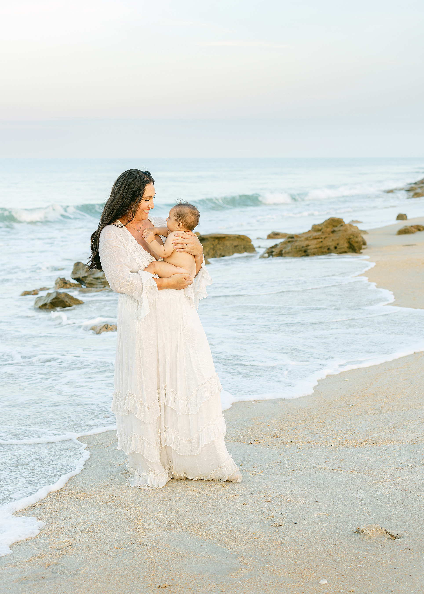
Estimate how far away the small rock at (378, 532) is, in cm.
275.8
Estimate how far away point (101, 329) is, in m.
8.141
